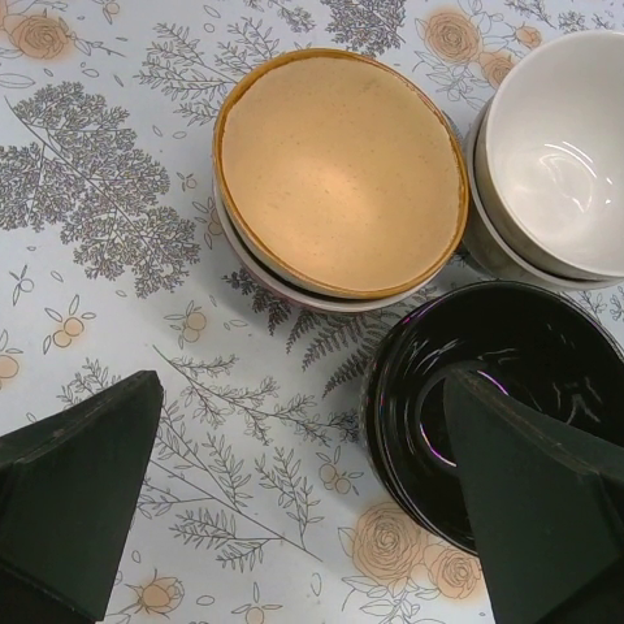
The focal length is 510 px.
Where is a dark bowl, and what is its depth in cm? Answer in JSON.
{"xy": [518, 334], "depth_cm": 23.5}
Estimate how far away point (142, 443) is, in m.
0.131
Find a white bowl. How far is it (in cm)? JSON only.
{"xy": [598, 150], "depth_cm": 26.7}
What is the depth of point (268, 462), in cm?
26.1
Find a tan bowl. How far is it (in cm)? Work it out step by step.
Pixel: (338, 165)
Edge pixels: (243, 78), (436, 272)
Size in pixels = √((436 - 243)² + (272 - 78)²) = 274 px
Physical size ≈ 11.2 cm
Depth = focal length · physical size / size in pixels = 510 · 11.2 / 274 = 20.8 cm
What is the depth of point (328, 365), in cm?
27.6
